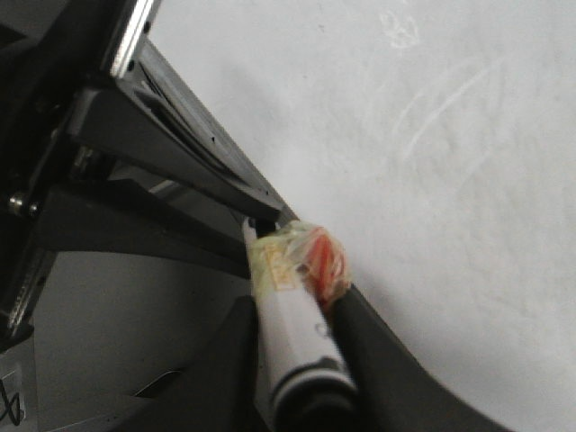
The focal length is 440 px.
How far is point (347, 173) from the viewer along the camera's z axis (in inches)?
9.47

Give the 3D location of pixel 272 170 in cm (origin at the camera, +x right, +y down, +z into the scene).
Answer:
(-1.2, -2.3, 27.8)

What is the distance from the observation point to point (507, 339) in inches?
7.62

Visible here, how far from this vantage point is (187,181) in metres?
0.144

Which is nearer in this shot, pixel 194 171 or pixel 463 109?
pixel 194 171

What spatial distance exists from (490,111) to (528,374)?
0.373 ft

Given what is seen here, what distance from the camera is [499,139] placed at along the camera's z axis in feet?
0.623

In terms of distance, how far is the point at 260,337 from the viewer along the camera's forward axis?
0.101 m

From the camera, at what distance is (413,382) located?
7.2 cm

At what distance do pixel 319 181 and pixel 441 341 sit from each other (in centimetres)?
10.6

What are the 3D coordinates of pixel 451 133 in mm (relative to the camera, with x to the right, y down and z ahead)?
(73, -33, 203)

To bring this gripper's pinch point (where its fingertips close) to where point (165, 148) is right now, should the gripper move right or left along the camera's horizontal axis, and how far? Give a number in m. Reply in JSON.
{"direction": "left", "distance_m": 0.041}

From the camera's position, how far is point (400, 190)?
0.221 metres

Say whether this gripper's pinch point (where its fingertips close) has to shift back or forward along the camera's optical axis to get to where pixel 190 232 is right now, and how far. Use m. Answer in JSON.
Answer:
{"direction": "forward", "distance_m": 0.035}

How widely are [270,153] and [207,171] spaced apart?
0.446 feet

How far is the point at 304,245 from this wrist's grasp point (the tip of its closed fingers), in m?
0.022

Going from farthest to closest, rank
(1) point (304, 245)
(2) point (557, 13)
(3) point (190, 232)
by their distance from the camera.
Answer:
(2) point (557, 13), (3) point (190, 232), (1) point (304, 245)

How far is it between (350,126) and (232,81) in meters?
0.102

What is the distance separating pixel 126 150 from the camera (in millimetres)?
139

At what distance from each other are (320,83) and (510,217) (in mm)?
121

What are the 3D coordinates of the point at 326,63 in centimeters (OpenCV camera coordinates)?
(1.9, -7.9, 24.4)

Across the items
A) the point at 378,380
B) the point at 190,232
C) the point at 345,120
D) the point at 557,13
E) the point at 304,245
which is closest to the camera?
the point at 378,380

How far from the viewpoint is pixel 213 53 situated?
1.011 feet

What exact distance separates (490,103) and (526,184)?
0.123 ft

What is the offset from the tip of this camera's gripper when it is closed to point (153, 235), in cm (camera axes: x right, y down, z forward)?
(-4.7, -2.2, 3.2)

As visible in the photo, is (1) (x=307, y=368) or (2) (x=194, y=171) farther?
(2) (x=194, y=171)

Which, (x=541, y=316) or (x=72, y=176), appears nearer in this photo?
(x=72, y=176)
